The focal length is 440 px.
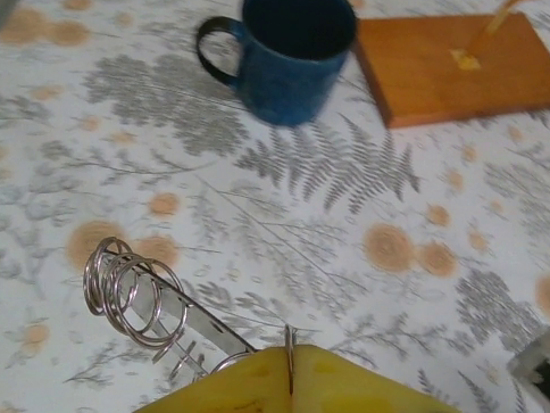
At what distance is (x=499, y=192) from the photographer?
0.388 meters

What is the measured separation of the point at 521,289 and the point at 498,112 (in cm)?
17.6

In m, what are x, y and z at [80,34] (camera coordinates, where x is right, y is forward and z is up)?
(-0.172, 0.392, 0.151)

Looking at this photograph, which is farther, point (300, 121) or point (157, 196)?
point (300, 121)

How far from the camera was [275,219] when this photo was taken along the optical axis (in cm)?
34.3

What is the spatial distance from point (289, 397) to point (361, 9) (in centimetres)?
47.3

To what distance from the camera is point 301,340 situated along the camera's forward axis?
0.305 meters

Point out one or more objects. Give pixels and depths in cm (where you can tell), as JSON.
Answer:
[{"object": "counter", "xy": [292, 217], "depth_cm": 34.5}, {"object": "keyring", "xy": [136, 295]}]

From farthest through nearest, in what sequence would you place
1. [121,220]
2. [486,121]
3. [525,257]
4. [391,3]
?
[391,3] > [486,121] > [525,257] > [121,220]

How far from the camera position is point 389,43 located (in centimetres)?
42.4

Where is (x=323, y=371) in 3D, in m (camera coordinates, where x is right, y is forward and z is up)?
(0.009, 0.079, -0.030)

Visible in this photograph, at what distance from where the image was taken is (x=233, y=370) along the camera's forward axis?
0.080m

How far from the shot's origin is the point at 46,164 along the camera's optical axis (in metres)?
0.333

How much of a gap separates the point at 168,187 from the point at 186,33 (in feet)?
0.533

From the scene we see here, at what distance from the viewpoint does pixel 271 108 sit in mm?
360

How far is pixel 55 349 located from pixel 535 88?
1.556ft

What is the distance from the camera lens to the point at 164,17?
417 mm

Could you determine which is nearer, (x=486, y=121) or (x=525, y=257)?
(x=525, y=257)
